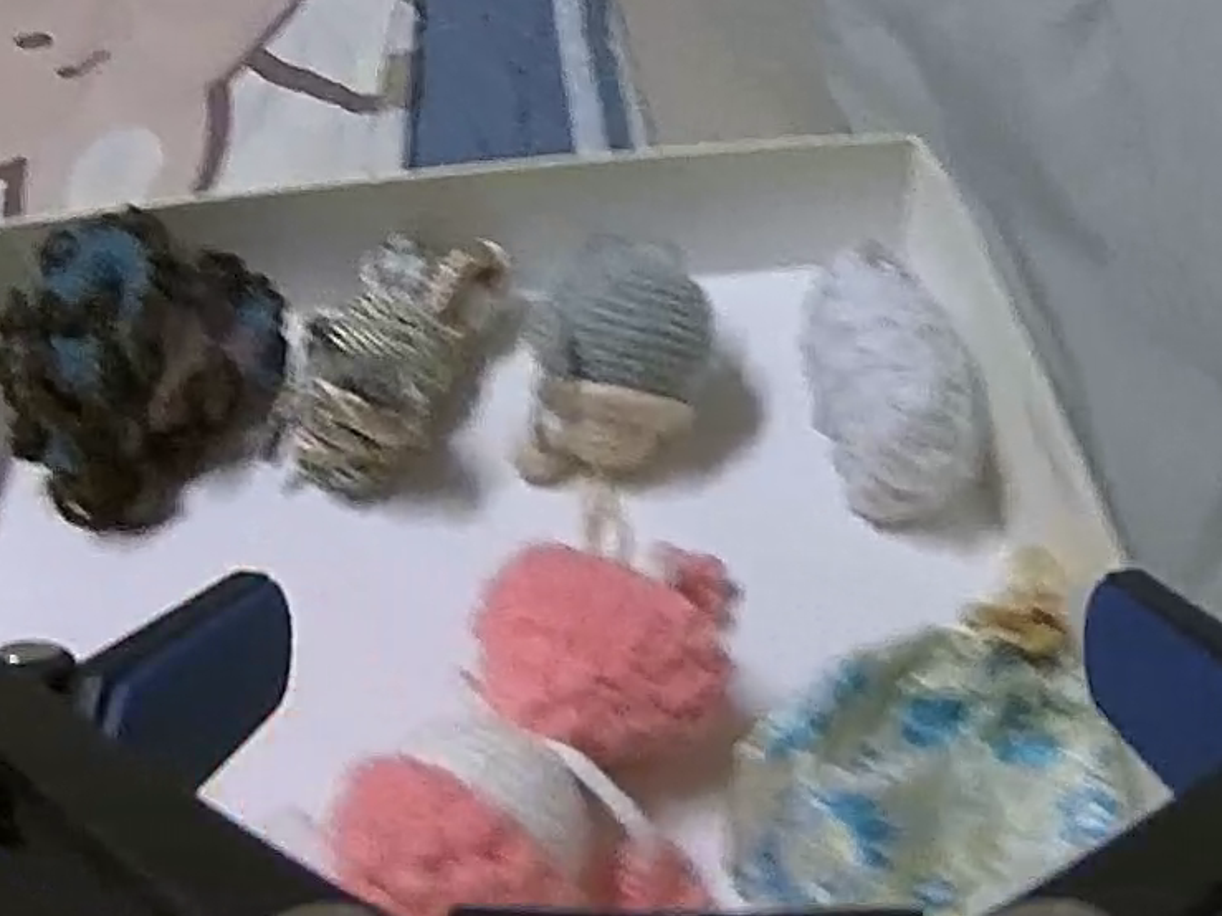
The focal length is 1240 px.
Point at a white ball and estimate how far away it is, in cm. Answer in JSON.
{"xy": [897, 389], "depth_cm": 31.7}
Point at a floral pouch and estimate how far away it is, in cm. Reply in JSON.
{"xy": [921, 769], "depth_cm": 25.2}
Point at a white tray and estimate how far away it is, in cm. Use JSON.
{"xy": [1021, 323], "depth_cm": 35.1}
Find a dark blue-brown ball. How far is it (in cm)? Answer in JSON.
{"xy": [144, 372], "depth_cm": 32.1}
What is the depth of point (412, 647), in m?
0.304
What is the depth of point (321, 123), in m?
0.464
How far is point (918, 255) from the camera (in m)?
0.401
